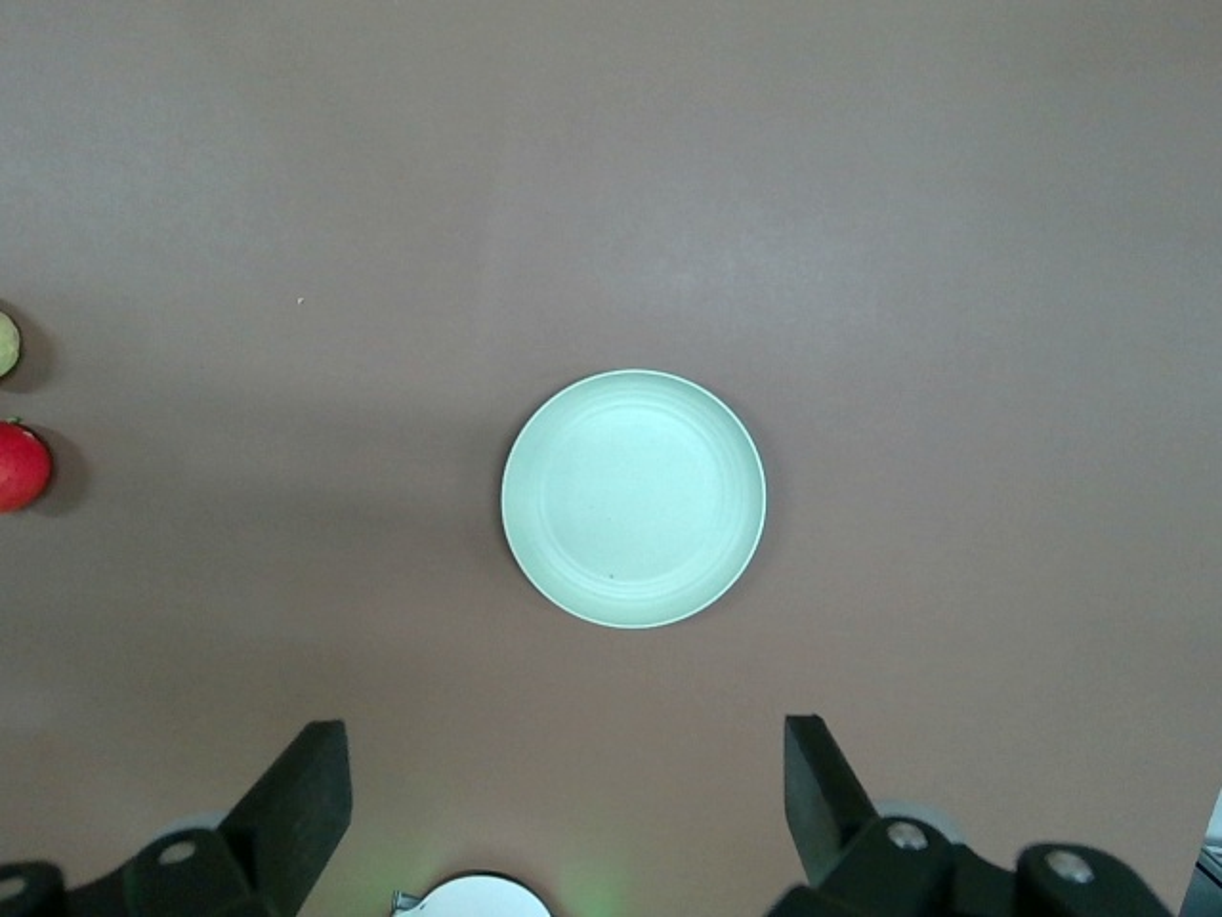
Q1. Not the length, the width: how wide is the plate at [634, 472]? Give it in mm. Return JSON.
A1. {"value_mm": 224}

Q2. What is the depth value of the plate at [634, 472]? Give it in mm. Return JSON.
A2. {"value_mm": 644}

